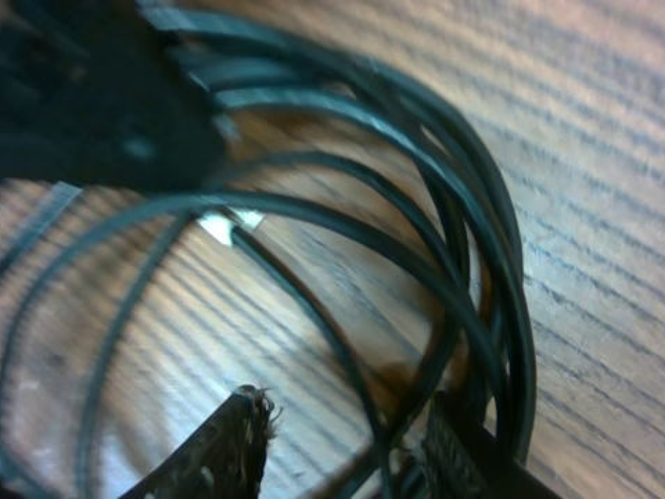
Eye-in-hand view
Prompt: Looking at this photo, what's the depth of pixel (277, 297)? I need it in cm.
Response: About 12.3 cm

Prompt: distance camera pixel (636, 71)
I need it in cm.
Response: About 10.9 cm

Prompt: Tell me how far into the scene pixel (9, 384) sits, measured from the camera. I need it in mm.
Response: About 136 mm

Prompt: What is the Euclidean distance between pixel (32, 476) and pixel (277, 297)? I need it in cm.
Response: About 9.1 cm

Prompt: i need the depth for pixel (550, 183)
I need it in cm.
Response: About 11.2 cm

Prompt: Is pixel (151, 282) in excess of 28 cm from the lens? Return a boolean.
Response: False

